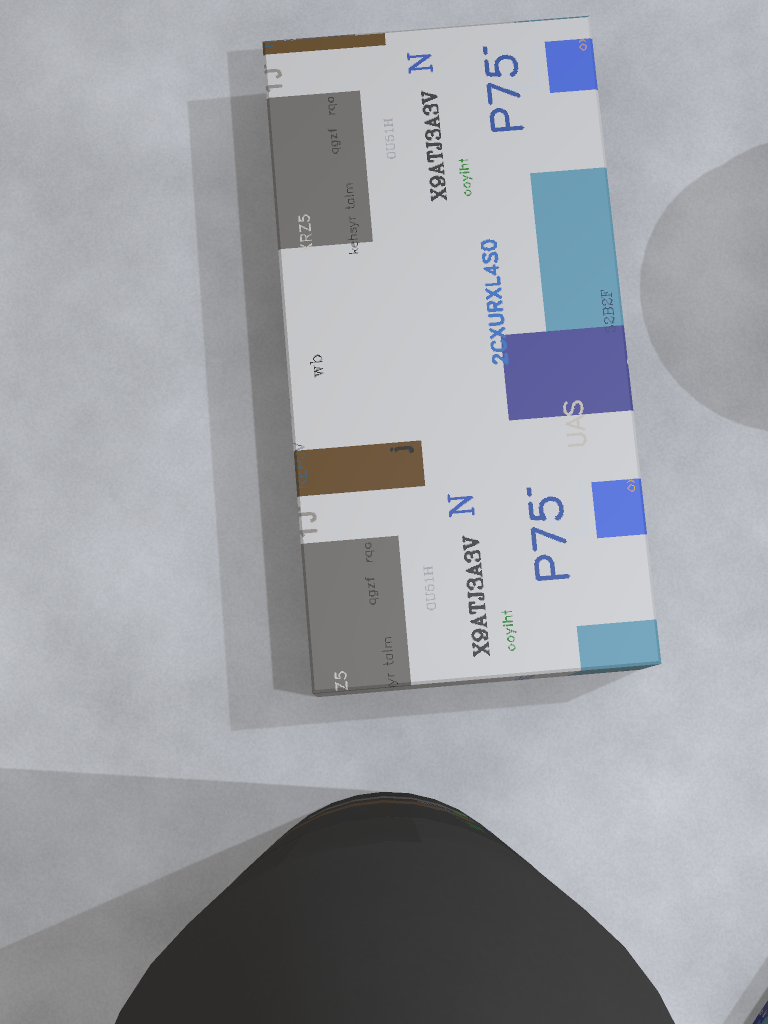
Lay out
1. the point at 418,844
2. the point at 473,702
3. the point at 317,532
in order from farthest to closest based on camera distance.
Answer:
the point at 473,702 → the point at 317,532 → the point at 418,844

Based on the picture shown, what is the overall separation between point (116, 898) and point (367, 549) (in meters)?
0.127

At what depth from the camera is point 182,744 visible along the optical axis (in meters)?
0.452

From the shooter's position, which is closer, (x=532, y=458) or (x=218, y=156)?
(x=532, y=458)

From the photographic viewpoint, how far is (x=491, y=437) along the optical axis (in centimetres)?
42.9

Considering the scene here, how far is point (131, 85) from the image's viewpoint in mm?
483

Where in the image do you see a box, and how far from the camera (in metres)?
(456, 359), 0.432 metres

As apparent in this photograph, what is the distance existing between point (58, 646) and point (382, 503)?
0.360ft

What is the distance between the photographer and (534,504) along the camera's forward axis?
0.426 meters

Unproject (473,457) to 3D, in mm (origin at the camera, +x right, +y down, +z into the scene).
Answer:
(25, -15, 428)

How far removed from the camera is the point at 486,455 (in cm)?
42.8

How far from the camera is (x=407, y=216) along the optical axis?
438mm

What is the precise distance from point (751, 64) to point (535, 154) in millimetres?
92

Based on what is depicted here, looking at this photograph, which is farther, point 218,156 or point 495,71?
point 218,156

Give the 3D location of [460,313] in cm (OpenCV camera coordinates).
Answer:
(2.2, -5.6, 43.4)

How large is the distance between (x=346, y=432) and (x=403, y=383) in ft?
0.070

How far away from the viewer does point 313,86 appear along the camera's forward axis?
44.4 cm

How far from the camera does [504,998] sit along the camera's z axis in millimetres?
192
